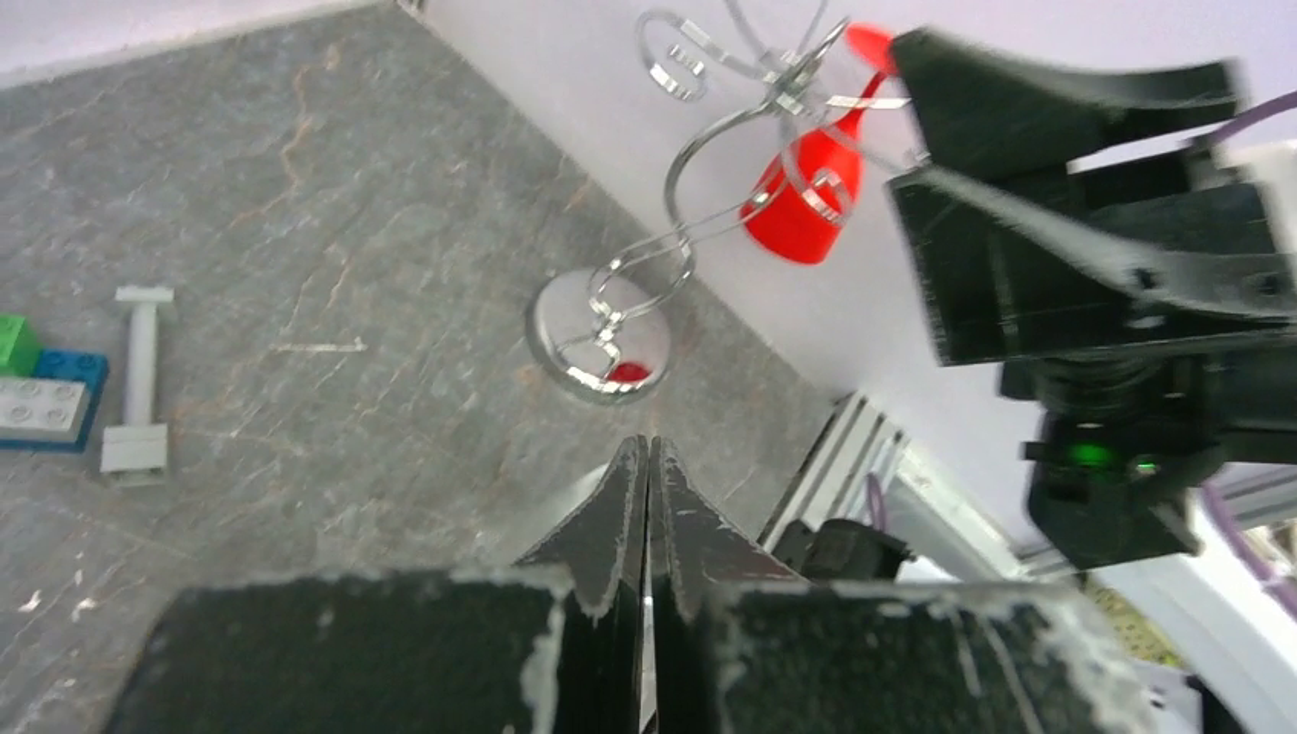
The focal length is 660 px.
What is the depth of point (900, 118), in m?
0.597
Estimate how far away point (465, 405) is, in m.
0.560
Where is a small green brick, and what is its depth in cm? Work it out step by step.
Pixel: (20, 347)
Edge pixels: (20, 317), (20, 376)
Apparent size = 376 - 317 = 59 px
Actual size ~ 3.6 cm
Distance = focal length * actual size / apparent size = 660 * 3.6 / 59 = 40.3 cm
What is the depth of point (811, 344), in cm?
77.6
